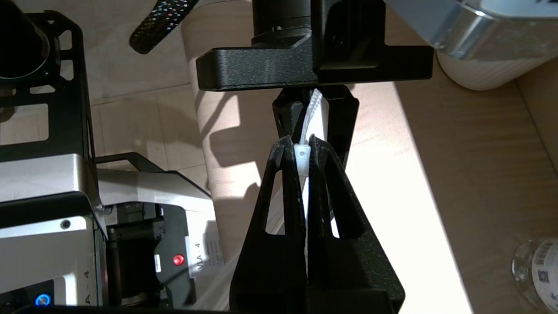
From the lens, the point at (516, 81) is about 336 mm away.
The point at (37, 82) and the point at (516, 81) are 623 mm apart.
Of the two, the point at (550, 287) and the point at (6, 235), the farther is the point at (6, 235).
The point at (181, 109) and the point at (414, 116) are 969 mm apart.
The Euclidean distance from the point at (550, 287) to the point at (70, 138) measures 560 mm.
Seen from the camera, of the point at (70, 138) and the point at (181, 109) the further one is the point at (181, 109).
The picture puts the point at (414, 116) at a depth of 317 mm.
